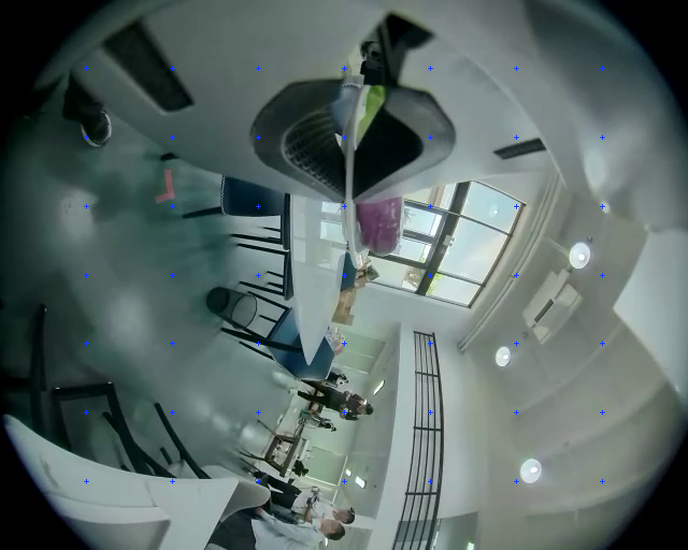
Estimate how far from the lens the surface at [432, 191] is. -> Along the camera's viewing axis, the surface at [432, 191] is 338 cm out.
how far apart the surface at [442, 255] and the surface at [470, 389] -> Between the surface at [442, 255] and the surface at [470, 389], the distance is 403 cm.
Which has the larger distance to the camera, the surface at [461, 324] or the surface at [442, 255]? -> Between the surface at [461, 324] and the surface at [442, 255], the object deeper in the scene is the surface at [461, 324].
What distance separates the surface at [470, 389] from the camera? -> In camera coordinates, the surface at [470, 389] has a depth of 348 cm.
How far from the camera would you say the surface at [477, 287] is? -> The distance between the lens and the surface at [477, 287] is 419 cm.
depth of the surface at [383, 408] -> The distance from the camera to the surface at [383, 408] is 406 cm.
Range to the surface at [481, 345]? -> The image puts the surface at [481, 345] at a depth of 464 cm.
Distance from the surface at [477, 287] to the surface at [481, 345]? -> distance from the surface at [481, 345] to the surface at [477, 287] is roughly 236 cm
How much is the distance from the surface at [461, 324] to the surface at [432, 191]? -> Measured point to point, the surface at [461, 324] and the surface at [432, 191] are 428 cm apart.
